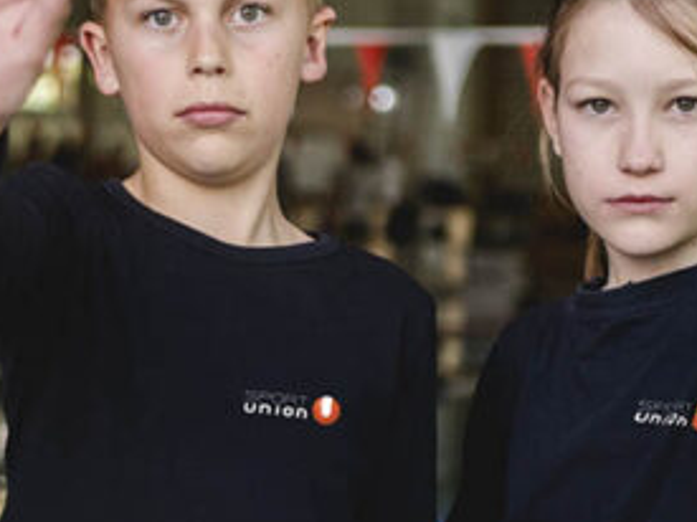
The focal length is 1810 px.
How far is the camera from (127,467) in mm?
1377

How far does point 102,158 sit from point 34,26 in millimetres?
15663

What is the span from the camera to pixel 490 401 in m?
1.63

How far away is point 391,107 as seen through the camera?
19458mm

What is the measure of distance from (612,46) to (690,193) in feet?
0.45

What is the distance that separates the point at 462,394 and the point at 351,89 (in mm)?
9946

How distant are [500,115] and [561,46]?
1997cm

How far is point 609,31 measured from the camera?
1.54m

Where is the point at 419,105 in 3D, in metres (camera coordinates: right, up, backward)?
(0.77, 1.71, -20.03)

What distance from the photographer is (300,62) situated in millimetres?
1447

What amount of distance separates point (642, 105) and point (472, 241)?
555 inches

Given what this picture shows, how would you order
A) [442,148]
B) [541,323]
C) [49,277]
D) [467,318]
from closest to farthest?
[49,277] → [541,323] → [467,318] → [442,148]

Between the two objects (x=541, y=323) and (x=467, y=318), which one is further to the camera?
(x=467, y=318)

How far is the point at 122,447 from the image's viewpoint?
138cm

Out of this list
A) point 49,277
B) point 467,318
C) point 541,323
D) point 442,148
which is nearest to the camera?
point 49,277

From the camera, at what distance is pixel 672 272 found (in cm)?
156

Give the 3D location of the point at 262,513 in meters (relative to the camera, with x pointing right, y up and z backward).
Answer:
(-0.07, -0.19, -1.38)

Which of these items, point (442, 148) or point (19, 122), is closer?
point (19, 122)

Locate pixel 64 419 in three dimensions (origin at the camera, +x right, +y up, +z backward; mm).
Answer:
(-220, -123, -1386)

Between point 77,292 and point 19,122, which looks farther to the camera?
point 19,122

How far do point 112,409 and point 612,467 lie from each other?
16.7 inches

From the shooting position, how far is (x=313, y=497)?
1.39 metres

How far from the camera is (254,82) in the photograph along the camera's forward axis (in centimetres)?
139
